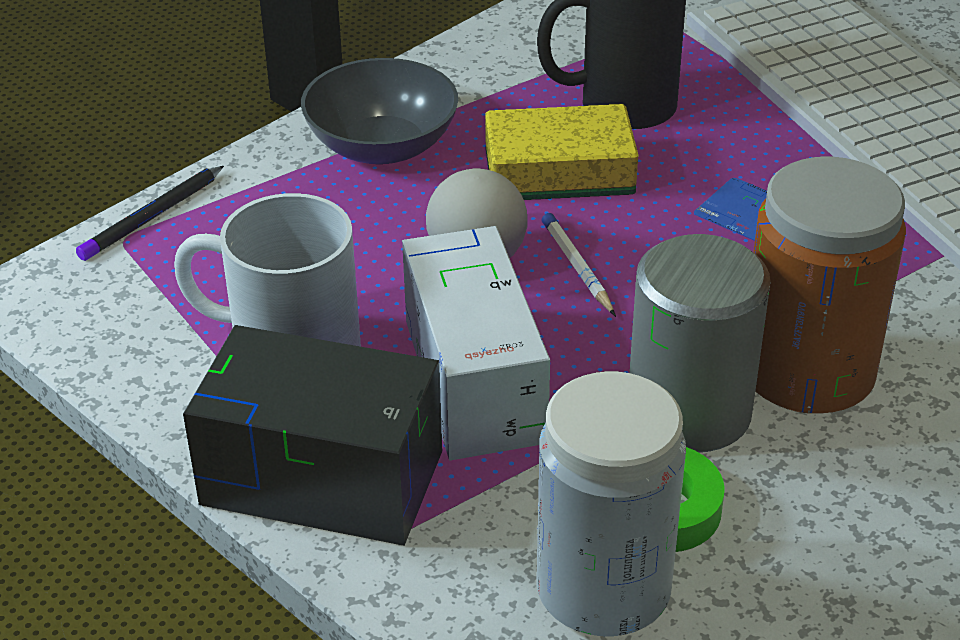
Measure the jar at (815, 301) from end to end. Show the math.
True size ≈ 15.1 cm
Opposite edges: (794, 410), (845, 158)
Size in the image = sqrt((845 - 794)^2 + (410 - 158)^2) = 257 px
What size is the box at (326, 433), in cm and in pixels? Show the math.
True size ≈ 14.9 cm
Opposite edges: (187, 406), (439, 456)
Size in the image = sqrt((439 - 187)^2 + (456 - 406)^2) = 257 px
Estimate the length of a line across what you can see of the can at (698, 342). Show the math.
True size ≈ 7.3 cm
Opposite edges: (632, 333), (760, 351)
Size in the image = sqrt((760 - 632)^2 + (351 - 333)^2) = 129 px
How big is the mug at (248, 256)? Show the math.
True size ≈ 11.0 cm
Opposite edges: (180, 246), (354, 273)
Size in the image = sqrt((354 - 180)^2 + (273 - 246)^2) = 176 px
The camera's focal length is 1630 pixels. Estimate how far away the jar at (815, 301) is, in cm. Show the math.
Distance = focal length * true size / size in the image = 1630 * 15.1 / 257 = 95.8 cm
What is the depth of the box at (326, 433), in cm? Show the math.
Distance = focal length * true size / size in the image = 1630 * 14.9 / 257 = 94.5 cm
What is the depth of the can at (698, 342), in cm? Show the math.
Distance = focal length * true size / size in the image = 1630 * 7.3 / 129 = 92.2 cm
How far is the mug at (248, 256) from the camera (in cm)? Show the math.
Distance = focal length * true size / size in the image = 1630 * 11.0 / 176 = 101.9 cm
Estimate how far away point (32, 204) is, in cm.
266.6
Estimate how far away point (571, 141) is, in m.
1.137
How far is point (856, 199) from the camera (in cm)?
91.1
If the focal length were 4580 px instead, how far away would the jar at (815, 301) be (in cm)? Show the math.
Distance = focal length * true size / size in the image = 4580 * 15.1 / 257 = 269.1 cm
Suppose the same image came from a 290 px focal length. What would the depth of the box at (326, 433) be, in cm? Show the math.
Distance = focal length * true size / size in the image = 290 * 14.9 / 257 = 16.8 cm
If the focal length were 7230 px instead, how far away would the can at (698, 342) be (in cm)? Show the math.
Distance = focal length * true size / size in the image = 7230 * 7.3 / 129 = 409.1 cm
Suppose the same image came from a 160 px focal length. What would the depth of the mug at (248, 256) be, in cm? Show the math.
Distance = focal length * true size / size in the image = 160 * 11.0 / 176 = 10.0 cm
